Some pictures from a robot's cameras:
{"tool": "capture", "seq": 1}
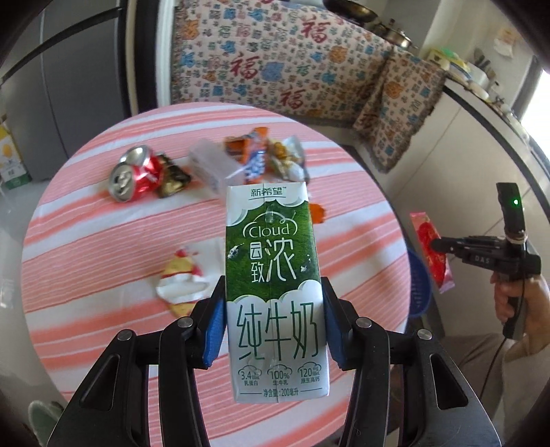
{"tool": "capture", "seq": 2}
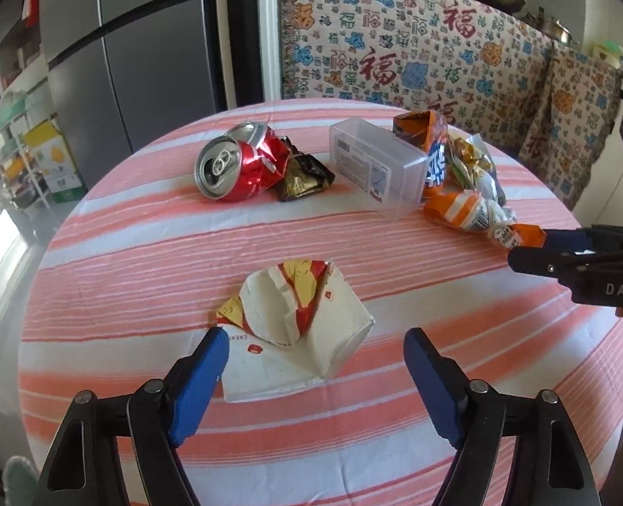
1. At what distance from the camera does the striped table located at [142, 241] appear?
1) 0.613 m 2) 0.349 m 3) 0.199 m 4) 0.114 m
3
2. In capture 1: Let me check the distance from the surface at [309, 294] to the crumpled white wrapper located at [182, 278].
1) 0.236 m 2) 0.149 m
2
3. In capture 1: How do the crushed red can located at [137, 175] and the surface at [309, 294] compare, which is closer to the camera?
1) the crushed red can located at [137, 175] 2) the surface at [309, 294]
2
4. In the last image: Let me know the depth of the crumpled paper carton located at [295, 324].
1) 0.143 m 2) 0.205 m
1
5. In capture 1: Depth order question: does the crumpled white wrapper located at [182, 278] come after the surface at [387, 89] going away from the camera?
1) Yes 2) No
2
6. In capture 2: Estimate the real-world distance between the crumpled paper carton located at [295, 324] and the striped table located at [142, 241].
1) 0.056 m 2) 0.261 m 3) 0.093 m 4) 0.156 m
4
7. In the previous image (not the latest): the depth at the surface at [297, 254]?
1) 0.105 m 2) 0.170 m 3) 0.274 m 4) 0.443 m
1
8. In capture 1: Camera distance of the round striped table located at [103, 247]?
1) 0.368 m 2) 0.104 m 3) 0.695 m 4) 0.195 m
4
